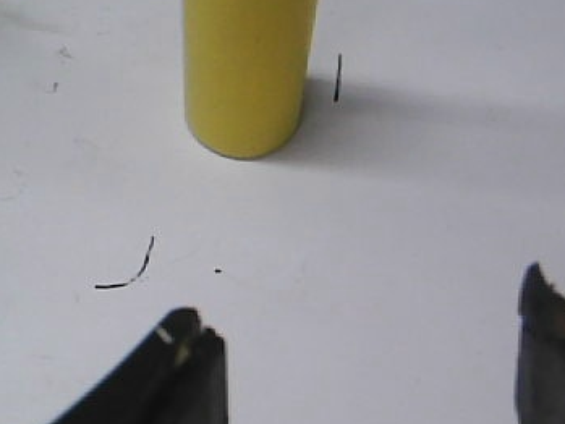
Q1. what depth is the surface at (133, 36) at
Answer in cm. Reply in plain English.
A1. The surface at (133, 36) is at a depth of 46.9 cm.

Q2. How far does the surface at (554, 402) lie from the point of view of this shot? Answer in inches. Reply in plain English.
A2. The surface at (554, 402) lies at roughly 3.8 in from the camera.

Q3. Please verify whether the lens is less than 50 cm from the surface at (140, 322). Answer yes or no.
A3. yes

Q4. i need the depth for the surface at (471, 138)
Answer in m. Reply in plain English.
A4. The distance between the lens and the surface at (471, 138) is 0.452 m.

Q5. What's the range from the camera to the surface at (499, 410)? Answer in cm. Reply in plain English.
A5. Measured from the camera, the surface at (499, 410) is 36.9 cm away.

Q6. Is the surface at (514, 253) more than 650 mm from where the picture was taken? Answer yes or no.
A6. no

